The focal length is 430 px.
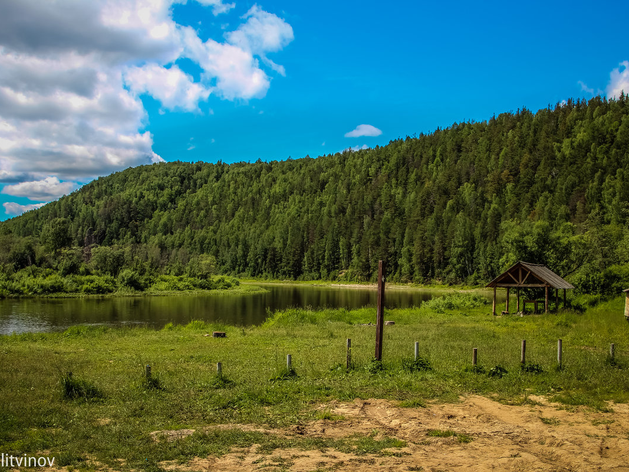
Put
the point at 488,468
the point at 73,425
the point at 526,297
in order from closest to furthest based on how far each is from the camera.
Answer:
the point at 488,468 < the point at 73,425 < the point at 526,297

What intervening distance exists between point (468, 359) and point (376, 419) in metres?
7.73

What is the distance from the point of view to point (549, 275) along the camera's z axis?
34.6m

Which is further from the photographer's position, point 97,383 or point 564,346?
point 564,346

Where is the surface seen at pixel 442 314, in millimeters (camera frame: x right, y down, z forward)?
(11257, 6886, 38023)

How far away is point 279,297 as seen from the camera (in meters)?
69.0

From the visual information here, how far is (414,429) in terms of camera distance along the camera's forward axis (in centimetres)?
1013

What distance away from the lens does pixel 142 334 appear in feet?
86.6

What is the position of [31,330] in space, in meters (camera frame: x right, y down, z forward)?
(-19.54, 6.55, 30.11)

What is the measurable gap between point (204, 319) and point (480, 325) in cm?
2309

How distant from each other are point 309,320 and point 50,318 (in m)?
22.8

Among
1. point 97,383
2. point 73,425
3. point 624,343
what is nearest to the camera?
point 73,425

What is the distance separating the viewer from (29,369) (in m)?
14.9

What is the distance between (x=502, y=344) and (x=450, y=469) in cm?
1452

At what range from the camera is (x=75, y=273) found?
223 feet

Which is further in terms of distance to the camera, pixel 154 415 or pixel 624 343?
pixel 624 343

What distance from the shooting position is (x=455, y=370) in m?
15.4

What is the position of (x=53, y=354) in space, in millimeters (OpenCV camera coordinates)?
(-11081, 5061, 18536)

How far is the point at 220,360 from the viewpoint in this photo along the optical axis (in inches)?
695

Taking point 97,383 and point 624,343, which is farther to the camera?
point 624,343

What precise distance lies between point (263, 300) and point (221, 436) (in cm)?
5299

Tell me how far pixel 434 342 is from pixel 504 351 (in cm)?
368

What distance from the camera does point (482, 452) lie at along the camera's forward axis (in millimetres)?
8804
